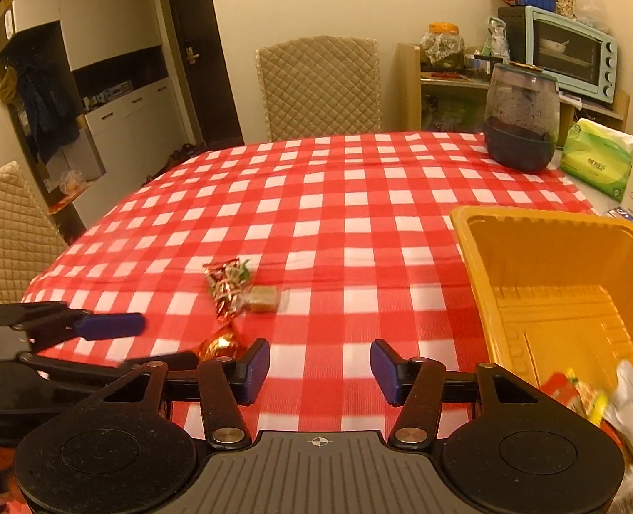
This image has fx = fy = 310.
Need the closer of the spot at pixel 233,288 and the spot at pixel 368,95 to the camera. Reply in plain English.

Of the spot at pixel 368,95 and the spot at pixel 233,288, the one nearer the lens is the spot at pixel 233,288.

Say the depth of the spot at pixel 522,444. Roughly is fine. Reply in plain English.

The depth of the spot at pixel 522,444 is 45 millimeters.

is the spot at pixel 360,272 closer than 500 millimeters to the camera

Yes.

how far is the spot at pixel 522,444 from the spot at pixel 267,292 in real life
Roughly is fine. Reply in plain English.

The vector from the spot at pixel 267,292 to the spot at pixel 522,444 has a length of 230 millimeters.

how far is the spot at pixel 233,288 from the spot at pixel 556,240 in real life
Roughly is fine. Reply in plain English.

In the real scene, the spot at pixel 556,240 and the spot at pixel 233,288 are separated by 283 millimeters, point to point.

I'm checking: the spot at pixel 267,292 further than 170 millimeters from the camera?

Yes.

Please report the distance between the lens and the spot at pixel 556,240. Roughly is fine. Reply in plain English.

The spot at pixel 556,240 has a depth from the camera of 207 millimeters.

